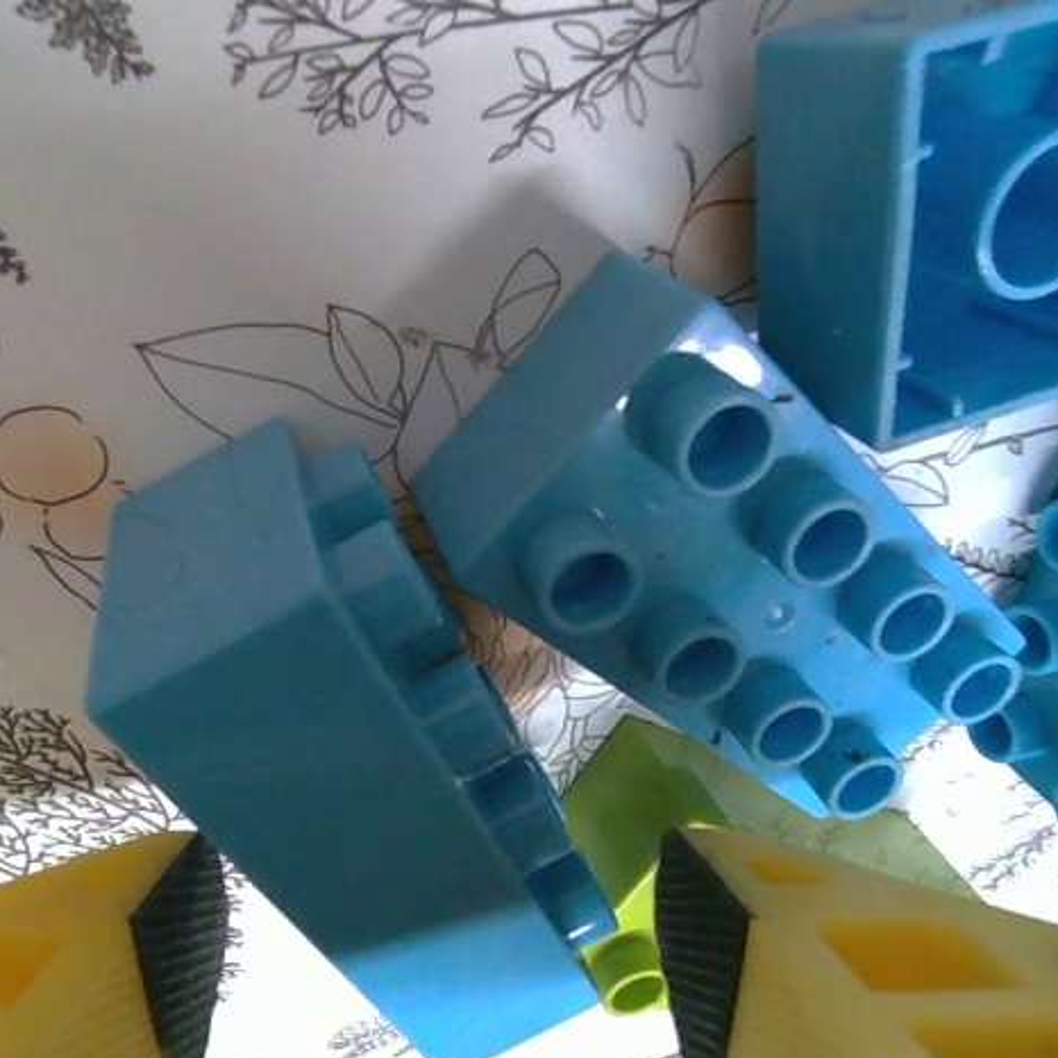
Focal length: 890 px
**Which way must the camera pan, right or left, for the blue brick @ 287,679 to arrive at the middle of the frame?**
left

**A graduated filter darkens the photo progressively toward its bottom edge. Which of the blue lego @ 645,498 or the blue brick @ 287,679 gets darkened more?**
the blue brick

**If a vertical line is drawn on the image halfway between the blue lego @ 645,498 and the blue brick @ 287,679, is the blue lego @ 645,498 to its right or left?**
right

